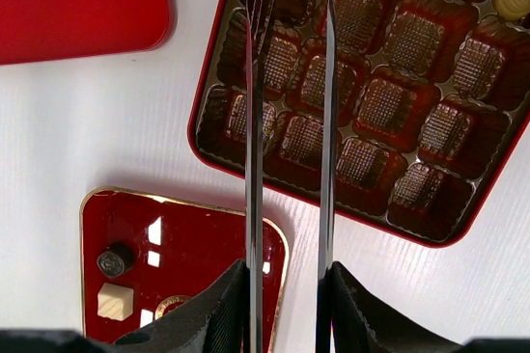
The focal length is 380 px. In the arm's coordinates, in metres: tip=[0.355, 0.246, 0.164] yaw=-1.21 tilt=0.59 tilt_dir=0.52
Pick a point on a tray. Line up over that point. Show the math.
Tray: pixel (182, 243)
Where the gripper would land: (312, 193)
Offset right in the image ~ -0.106 m
Offset up in the image ~ -0.045 m
Image right, in the arm's axes = (cos(yaw), sin(yaw)) = (cos(-1.21), sin(-1.21)) = (0.353, -0.936)
Image up, in the arm's axes = (-sin(yaw), cos(yaw)) = (0.936, 0.353)
Move = offset right * image right + offset up * image up = -0.106 * (0.353, -0.936) + (-0.045) * (0.936, 0.353) = (-0.080, 0.083) m
Goal = tip + move = (0.355, 0.246) + (-0.080, 0.083) = (0.275, 0.329) m
Length of the move = sqrt((-0.080)**2 + 0.083**2) = 0.115 m
Lined up before moving (within 0.02 m)? 0.115 >= 0.02, so no
